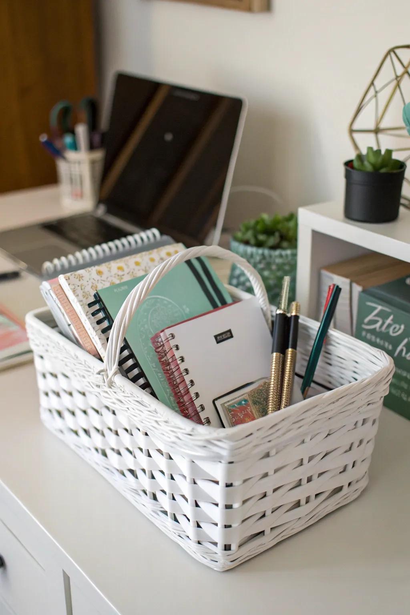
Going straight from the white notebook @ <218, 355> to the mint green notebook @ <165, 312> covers 3.1 in.
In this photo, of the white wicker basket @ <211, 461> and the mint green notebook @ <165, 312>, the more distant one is the mint green notebook.
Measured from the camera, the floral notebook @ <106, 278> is 40.1 in away.
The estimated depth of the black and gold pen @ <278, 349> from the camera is 38.7 in.
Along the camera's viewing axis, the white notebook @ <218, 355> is 38.3 in out.
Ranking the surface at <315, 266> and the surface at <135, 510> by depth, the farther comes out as the surface at <315, 266>.
